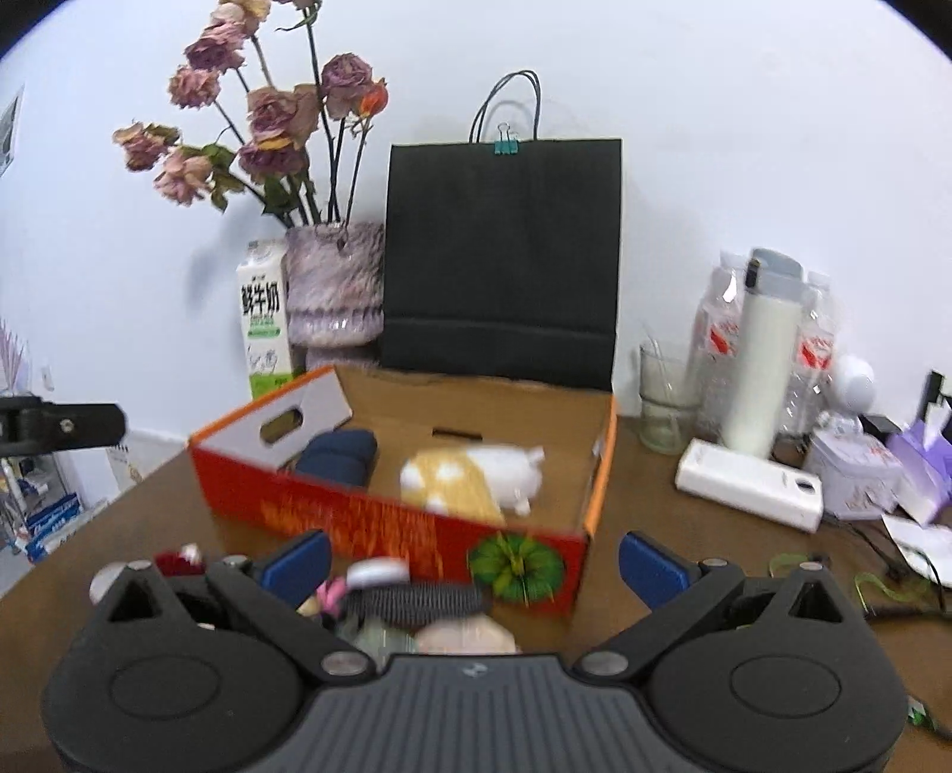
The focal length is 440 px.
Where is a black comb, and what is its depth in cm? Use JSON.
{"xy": [416, 598], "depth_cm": 20.5}
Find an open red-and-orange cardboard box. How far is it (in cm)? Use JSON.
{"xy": [334, 506], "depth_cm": 27.7}
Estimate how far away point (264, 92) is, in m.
0.30
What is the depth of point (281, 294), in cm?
51.8
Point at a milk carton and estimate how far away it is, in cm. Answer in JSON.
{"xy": [265, 321], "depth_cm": 53.2}
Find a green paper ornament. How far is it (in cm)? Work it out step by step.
Location: (514, 567)
Opposite edges: (467, 560), (564, 577)
Size in pixels = √((564 − 467)² + (577 − 560)²) = 98 px
True size ≈ 5.8 cm
Distance = focal length × true size / size in pixels = 440 × 5.8 / 98 = 26.0 cm
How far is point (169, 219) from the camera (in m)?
0.61
